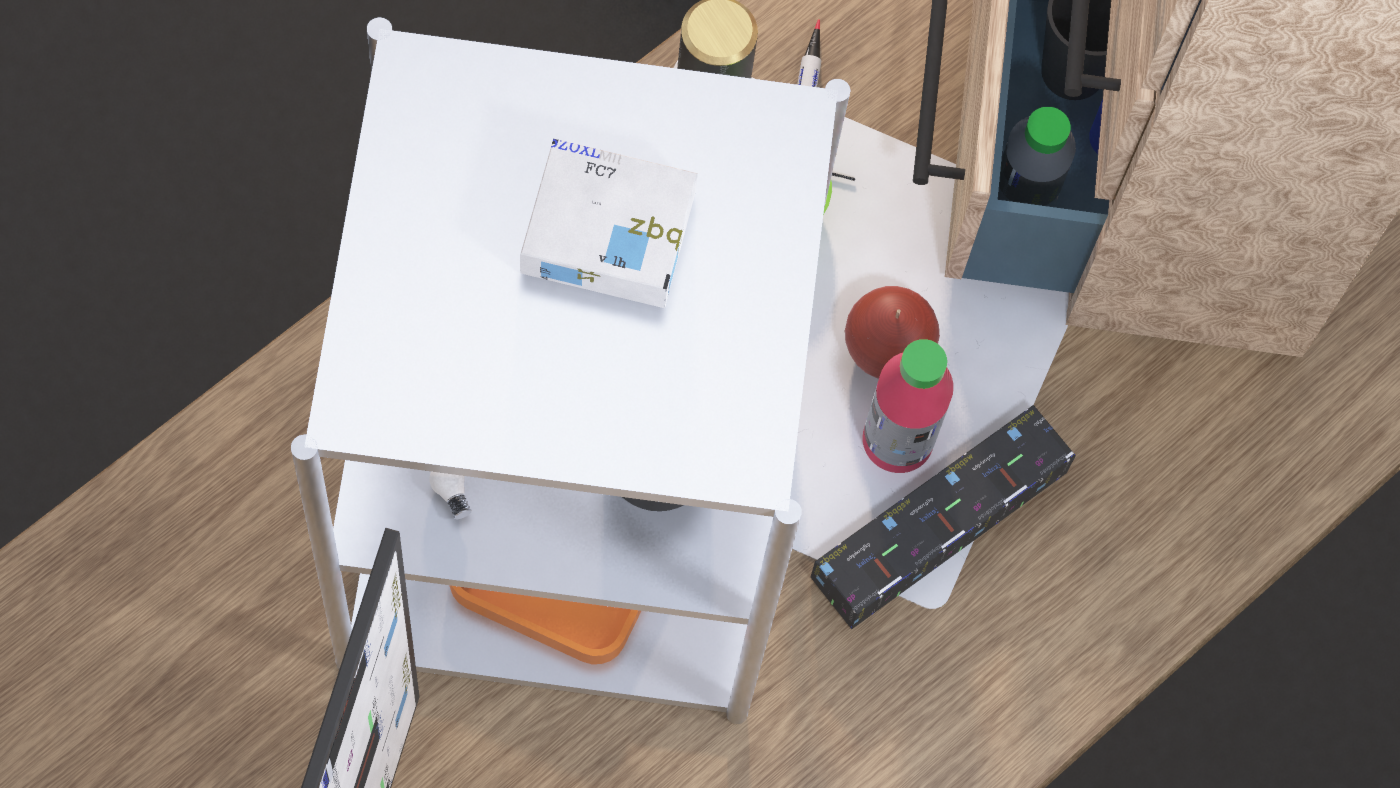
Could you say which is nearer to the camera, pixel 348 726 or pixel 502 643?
pixel 348 726

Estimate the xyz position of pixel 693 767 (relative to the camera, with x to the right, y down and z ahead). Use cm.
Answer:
(-0.4, 25.2, 205.2)

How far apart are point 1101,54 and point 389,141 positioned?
622 mm

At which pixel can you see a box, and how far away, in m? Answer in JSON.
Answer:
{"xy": [942, 516], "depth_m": 2.083}

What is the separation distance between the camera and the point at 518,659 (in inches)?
81.00

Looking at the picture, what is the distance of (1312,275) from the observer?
205.1cm

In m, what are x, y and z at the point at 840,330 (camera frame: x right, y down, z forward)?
(0.100, -0.045, 2.169)

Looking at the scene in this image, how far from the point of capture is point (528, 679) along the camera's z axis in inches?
80.82

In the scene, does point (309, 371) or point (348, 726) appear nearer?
point (348, 726)

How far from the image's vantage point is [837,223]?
2199 mm

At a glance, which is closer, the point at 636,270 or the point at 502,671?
the point at 636,270

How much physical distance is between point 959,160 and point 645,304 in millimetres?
537

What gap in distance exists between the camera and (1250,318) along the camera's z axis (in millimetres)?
2129

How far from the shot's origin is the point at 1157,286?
209.9 cm

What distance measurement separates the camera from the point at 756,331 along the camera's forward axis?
170.2 cm

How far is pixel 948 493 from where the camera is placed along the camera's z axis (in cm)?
208.9

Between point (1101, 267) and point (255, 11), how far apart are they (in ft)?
4.81

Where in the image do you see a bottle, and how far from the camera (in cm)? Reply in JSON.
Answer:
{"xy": [1037, 158], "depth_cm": 211.9}

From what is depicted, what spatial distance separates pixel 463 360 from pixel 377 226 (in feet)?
0.31
